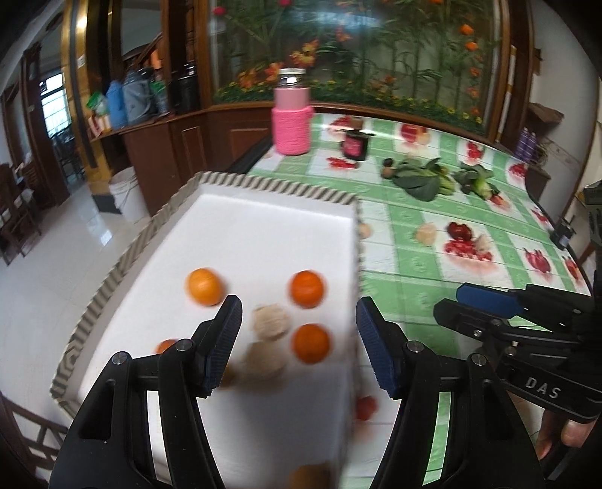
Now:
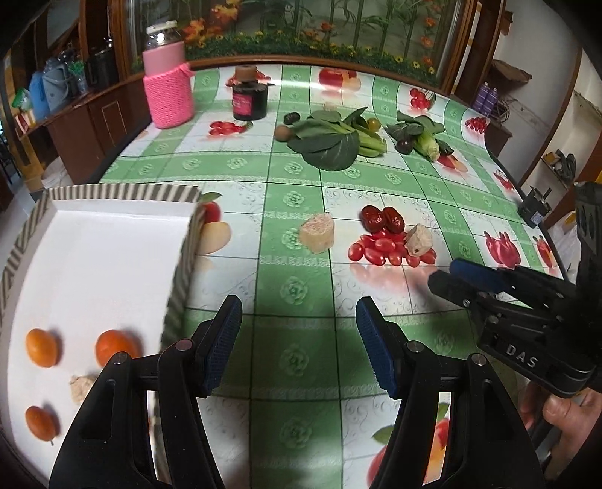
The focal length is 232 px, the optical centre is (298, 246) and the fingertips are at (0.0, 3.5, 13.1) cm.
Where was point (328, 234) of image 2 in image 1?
[432, 234]
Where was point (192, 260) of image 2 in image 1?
[355, 240]
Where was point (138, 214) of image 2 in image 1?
[299, 208]
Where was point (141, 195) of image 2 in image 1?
[301, 192]
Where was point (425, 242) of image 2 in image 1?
[485, 247]
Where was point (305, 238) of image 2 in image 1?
[419, 236]
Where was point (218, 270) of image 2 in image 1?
[370, 250]
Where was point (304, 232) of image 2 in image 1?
[419, 232]
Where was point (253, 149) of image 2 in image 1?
[368, 181]
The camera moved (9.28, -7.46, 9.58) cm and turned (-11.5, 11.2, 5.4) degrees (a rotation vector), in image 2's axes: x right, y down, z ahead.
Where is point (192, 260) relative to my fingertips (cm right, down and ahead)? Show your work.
In image 1: (355, 240)
Lens distortion: too large to triangulate
Estimated depth: about 16.6 cm
Right of the camera: about -8.2 cm
Down from the camera: about 1.1 cm
From the fingertips = (right, down, depth) - fingertips = (-8.2, 1.1, 16.6) - (0.0, 3.5, 13.1) = (-8.2, -2.4, 3.5) cm
Between the fingers? no
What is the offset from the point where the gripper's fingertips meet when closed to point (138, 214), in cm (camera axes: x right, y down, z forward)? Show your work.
In image 1: (299, 208)
Lens distortion: too large to triangulate
Estimated depth: about 18.4 cm
Right of the camera: about -15.4 cm
Down from the camera: about -3.1 cm
From the fingertips = (right, down, depth) - fingertips = (-15.4, -3.1, 18.4) - (0.0, 3.5, 13.1) = (-15.4, -6.6, 5.3) cm
Between the fingers? no
